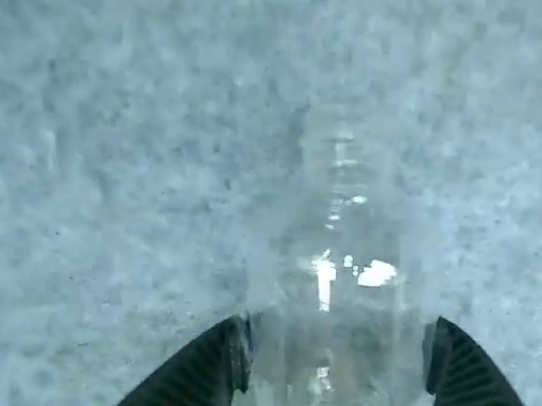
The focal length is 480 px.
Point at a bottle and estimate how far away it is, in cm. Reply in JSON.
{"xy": [339, 378], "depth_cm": 13.4}
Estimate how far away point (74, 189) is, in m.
0.12
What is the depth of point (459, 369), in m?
0.10
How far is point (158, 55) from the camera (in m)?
0.10
